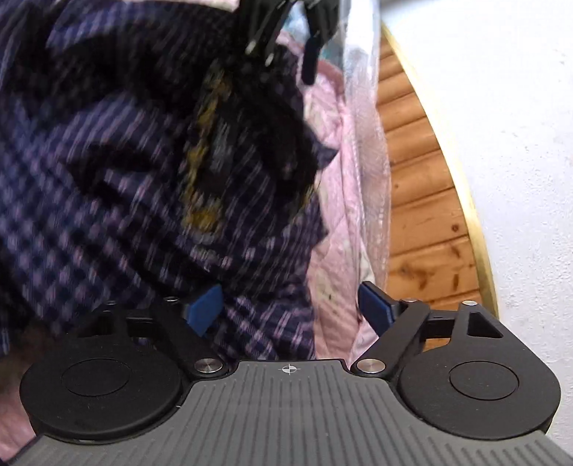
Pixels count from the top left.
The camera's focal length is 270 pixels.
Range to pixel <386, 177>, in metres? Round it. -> 0.46m
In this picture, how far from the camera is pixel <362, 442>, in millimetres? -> 36mm
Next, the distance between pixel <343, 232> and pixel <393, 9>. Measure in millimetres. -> 830mm
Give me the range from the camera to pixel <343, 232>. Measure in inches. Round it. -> 17in
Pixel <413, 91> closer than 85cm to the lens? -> yes
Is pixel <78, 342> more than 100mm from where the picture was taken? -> no
